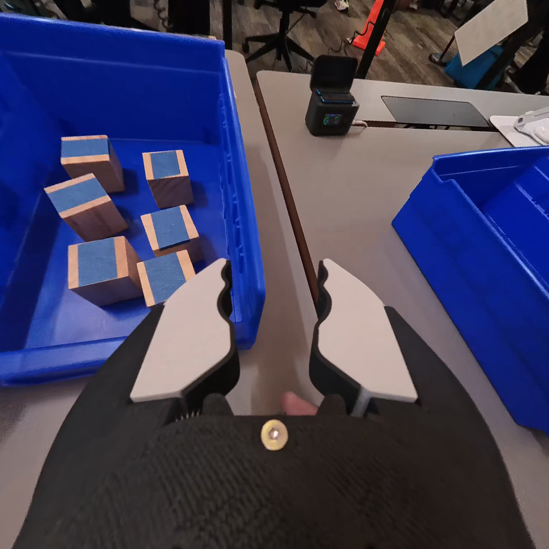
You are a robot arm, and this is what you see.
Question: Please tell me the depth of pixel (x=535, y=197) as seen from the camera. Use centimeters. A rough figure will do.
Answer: 32 cm

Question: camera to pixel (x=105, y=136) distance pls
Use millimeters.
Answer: 234 mm

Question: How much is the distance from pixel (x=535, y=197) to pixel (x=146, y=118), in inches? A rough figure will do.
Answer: 21 in

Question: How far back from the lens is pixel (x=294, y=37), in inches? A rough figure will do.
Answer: 88 in

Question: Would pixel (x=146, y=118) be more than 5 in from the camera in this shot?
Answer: Yep

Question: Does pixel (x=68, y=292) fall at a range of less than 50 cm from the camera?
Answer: Yep

